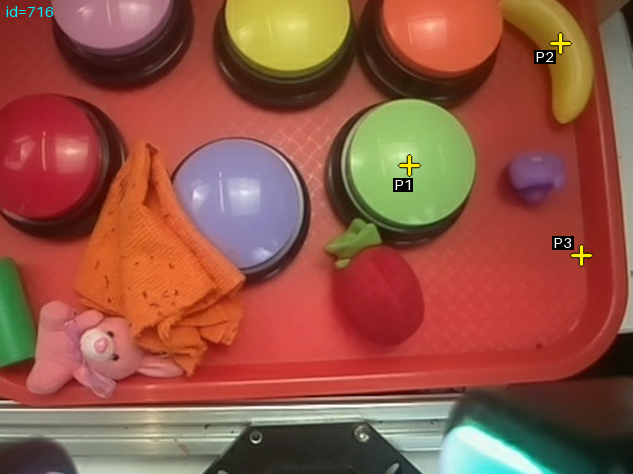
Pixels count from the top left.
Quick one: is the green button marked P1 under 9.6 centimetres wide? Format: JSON {"estimate": true}
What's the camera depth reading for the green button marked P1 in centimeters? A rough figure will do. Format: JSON {"estimate_cm": 26}
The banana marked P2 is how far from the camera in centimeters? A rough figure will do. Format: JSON {"estimate_cm": 27}
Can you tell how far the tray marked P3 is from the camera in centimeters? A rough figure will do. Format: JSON {"estimate_cm": 29}
